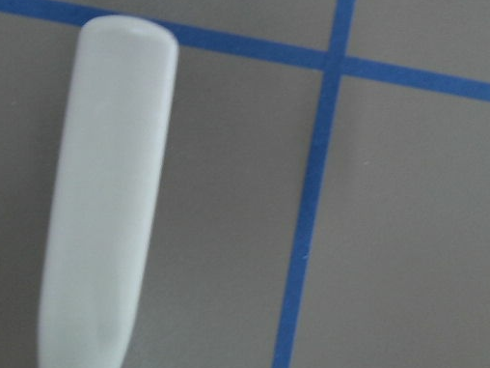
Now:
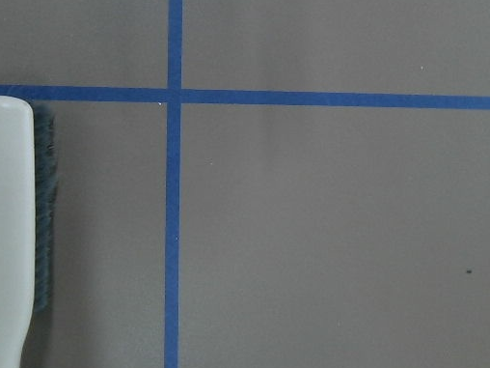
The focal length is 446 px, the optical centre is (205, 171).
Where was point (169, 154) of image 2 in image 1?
[315, 140]
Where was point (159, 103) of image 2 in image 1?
[313, 70]
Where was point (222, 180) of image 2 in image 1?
[376, 185]
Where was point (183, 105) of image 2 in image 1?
[344, 78]
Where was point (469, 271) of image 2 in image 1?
out of view
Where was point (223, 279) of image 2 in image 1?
[356, 315]
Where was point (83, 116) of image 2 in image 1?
[211, 72]
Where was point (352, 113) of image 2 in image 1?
out of view
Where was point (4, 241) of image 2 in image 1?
[108, 235]
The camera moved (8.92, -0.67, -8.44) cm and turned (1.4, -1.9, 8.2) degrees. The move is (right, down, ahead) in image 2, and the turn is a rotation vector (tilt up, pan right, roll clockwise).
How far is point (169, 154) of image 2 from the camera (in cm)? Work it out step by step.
Same point in image 1: (315, 140)
Lens distortion: small
With the camera's turn undone = (315, 140) rotated by (-1.4, 1.9, -8.2) degrees = (326, 134)
Shift in x = 326 - 169 = 157 px
Pixels from centre = 326 - 205 = 121 px
Depth = (focal length * move right - pixels from centre * move ahead) / shift = (446 * 8.92 - 121 * (-8.44)) / 157 = (3978.32 - (-1021.24)) / 157 = 4999.56 / 157 = 31.8 cm
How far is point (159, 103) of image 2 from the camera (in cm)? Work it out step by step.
Same point in image 1: (313, 70)
Lens distortion: small
With the camera's turn undone = (313, 70) rotated by (-1.4, 1.9, -8.2) degrees = (313, 65)
Shift in x = 313 - 159 = 154 px
Pixels from centre = 313 - 205 = 108 px
Depth = (focal length * move right - pixels from centre * move ahead) / shift = (446 * 8.92 - 108 * (-8.44)) / 154 = (3978.32 - (-911.52)) / 154 = 4889.84 / 154 = 31.8 cm
